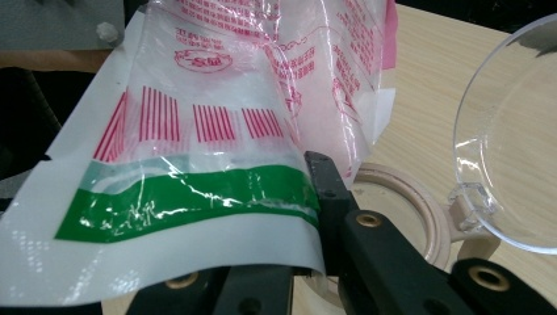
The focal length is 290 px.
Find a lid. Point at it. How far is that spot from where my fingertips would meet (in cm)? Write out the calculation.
Where the fingertips would meet: at (300, 173), depth ≈ 11.2 cm
Lid: at (505, 126), depth ≈ 13.0 cm
Ahead = object depth - fingertip depth = 13.0 - 11.2 = 1.8 cm
Right of the fingertips ≈ 9.5 cm
Down from the fingertips ≈ -2.1 cm
Total distance = √(ahead² + right² + down²) = √(1.8² + 9.5² + (-2.1)²) = 9.9 cm
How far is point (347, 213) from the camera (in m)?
0.08
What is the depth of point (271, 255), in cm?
6.0
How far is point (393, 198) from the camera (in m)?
0.16
